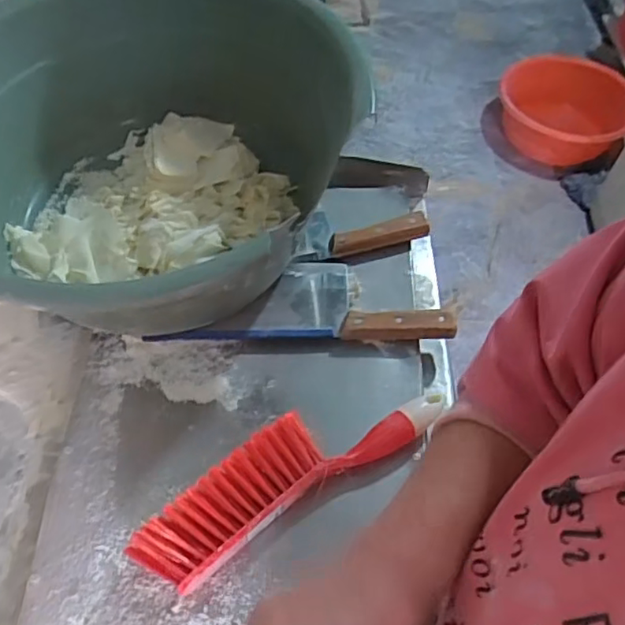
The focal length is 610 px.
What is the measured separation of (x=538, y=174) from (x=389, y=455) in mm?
1903

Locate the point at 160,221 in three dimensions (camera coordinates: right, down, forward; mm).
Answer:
(-170, -101, 678)

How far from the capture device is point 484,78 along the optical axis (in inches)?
103.22

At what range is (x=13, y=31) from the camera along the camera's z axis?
0.675 m

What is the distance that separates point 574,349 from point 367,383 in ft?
0.973

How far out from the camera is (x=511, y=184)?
2.176 metres

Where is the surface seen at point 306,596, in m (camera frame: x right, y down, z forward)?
(-0.003, 0.146, 0.304)

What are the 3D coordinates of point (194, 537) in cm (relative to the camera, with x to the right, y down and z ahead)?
(-9.8, 18.6, 48.8)

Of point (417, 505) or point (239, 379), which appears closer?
point (417, 505)

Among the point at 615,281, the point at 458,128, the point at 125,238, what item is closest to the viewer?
the point at 615,281

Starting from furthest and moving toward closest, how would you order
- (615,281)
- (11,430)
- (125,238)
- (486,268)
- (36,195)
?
1. (486,268)
2. (36,195)
3. (125,238)
4. (11,430)
5. (615,281)

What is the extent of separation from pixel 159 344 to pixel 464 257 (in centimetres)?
146.3

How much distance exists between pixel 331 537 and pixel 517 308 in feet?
0.897

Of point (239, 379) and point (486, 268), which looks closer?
point (239, 379)

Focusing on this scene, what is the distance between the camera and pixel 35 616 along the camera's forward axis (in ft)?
1.581

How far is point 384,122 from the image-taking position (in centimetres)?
244.2

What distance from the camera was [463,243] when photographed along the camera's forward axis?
1.988 m

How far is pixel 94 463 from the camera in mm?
563

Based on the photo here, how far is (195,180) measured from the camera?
0.714m

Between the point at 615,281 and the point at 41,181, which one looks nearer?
the point at 615,281

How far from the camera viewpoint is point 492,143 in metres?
2.386

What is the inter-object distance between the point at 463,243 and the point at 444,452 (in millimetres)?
1686

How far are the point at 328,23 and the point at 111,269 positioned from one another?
1.133 feet
